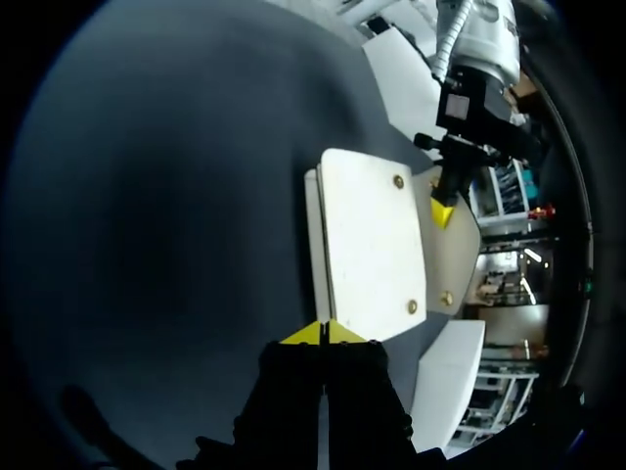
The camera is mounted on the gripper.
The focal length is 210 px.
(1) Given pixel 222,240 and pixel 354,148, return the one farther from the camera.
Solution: Pixel 354,148 is the more distant one.
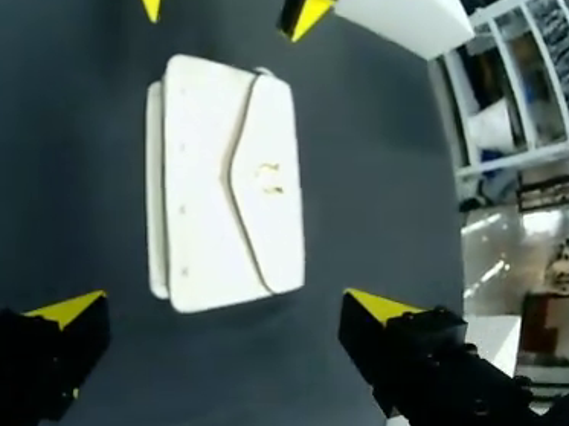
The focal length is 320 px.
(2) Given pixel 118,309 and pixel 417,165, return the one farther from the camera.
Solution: Pixel 417,165 is the more distant one.
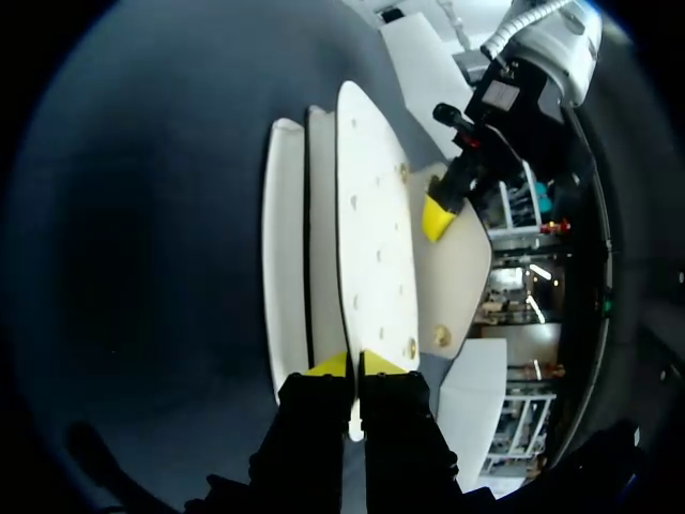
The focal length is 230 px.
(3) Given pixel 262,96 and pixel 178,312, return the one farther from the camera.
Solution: Pixel 262,96 is the more distant one.
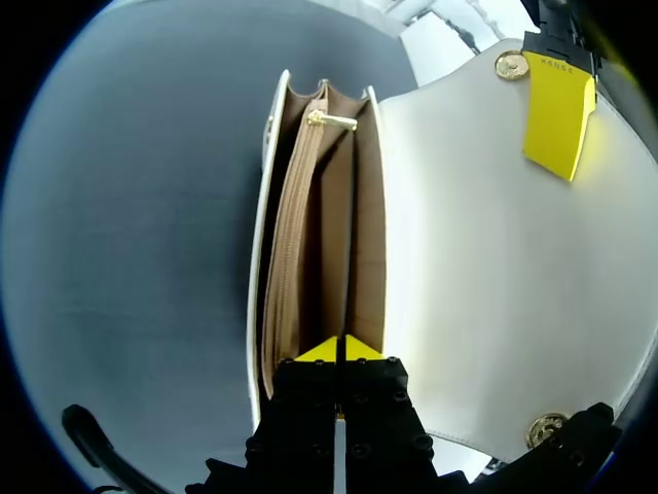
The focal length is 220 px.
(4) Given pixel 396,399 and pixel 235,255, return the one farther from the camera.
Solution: Pixel 235,255 is the more distant one.
